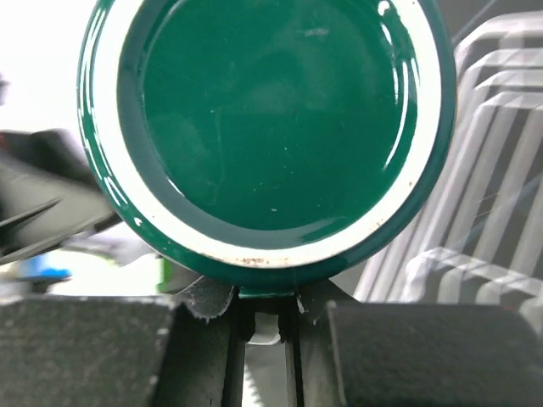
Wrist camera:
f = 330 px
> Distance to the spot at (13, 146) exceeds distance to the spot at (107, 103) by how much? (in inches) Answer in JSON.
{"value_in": 7.5}
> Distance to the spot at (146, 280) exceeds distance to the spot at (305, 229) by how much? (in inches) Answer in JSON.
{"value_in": 14.5}
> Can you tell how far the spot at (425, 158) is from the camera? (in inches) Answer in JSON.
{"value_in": 2.7}
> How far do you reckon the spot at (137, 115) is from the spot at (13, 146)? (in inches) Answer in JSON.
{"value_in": 10.0}
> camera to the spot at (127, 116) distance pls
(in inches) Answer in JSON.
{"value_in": 2.5}
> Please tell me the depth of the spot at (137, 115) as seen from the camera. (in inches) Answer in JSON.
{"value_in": 2.6}
